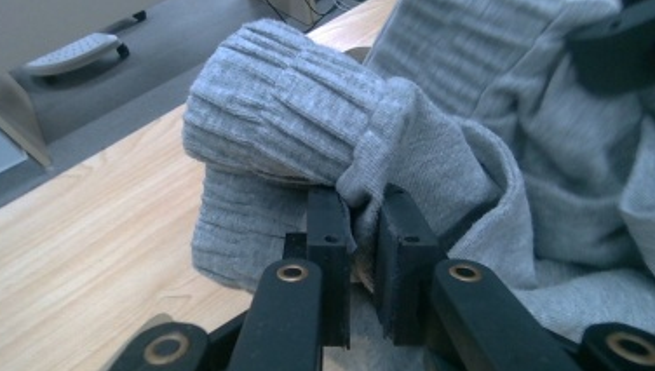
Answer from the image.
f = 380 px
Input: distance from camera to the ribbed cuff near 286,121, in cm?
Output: I'd estimate 9.3 cm.
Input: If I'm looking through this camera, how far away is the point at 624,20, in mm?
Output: Close to 101 mm.
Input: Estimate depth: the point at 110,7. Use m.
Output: 1.155 m.
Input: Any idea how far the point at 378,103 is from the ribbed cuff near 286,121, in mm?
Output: Approximately 23 mm.
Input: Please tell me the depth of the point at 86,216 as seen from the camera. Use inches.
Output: It's 11.2 in away.
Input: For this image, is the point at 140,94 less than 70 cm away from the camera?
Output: No
